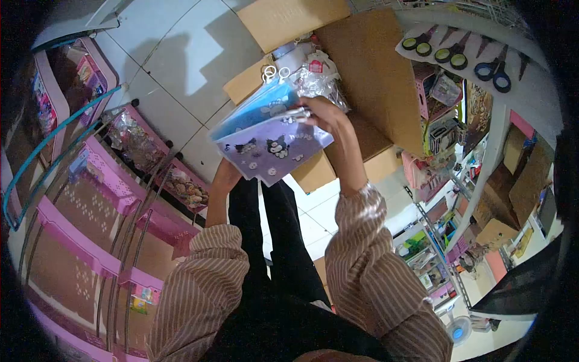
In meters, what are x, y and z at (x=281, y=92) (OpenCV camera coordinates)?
(-0.009, -0.174, 0.356)

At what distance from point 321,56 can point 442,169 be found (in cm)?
74.0

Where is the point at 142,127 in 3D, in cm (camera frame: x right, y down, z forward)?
(-57.6, -19.8, 56.5)

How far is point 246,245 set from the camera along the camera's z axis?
0.56 m

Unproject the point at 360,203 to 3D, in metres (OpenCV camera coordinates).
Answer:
(0.123, 0.044, 0.287)

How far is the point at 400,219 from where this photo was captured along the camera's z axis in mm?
1533

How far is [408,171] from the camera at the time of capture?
710mm

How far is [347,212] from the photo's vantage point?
29.3cm

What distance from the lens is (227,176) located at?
40.0 cm

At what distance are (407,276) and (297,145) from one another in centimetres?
35.4

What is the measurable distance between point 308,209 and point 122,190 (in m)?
1.01

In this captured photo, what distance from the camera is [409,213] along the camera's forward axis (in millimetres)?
1551

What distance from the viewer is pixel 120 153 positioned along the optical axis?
1.902 ft

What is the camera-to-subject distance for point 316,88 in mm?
590

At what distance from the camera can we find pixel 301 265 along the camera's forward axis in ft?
1.60

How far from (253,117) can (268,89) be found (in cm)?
6.7
